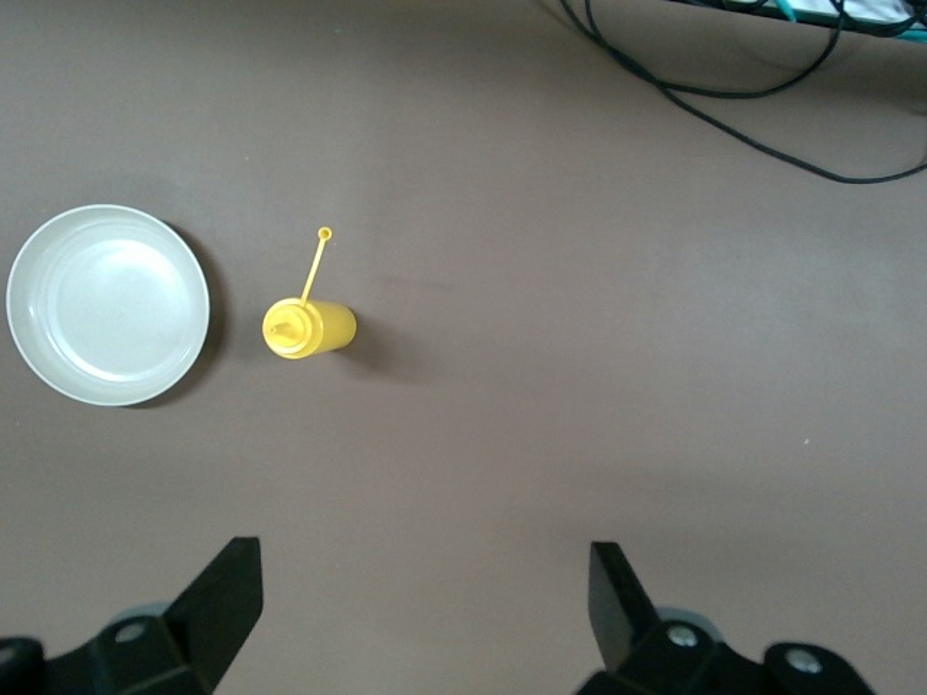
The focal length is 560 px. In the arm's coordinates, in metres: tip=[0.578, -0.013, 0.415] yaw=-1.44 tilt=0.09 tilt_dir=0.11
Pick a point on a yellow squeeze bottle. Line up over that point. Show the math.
Yellow squeeze bottle: at (307, 329)
Where the gripper would land: (452, 397)
Error right in the picture ~ -0.108 m
Error up in the picture ~ 0.071 m
Picture right, in the arm's axes = (cos(yaw), sin(yaw)) = (cos(-1.44), sin(-1.44)) = (0.130, -0.991)
Picture up, in the arm's axes = (-sin(yaw), cos(yaw)) = (0.991, 0.130)
Move = error right * picture right + error up * picture up = -0.108 * (0.130, -0.991) + 0.071 * (0.991, 0.130) = (0.056, 0.116) m
Target = tip + move = (0.578, -0.013) + (0.056, 0.116) = (0.634, 0.103) m
Length of the move = sqrt(0.056**2 + 0.116**2) = 0.129 m
Lined up before moving (within 0.02 m)? 0.129 >= 0.02, so no
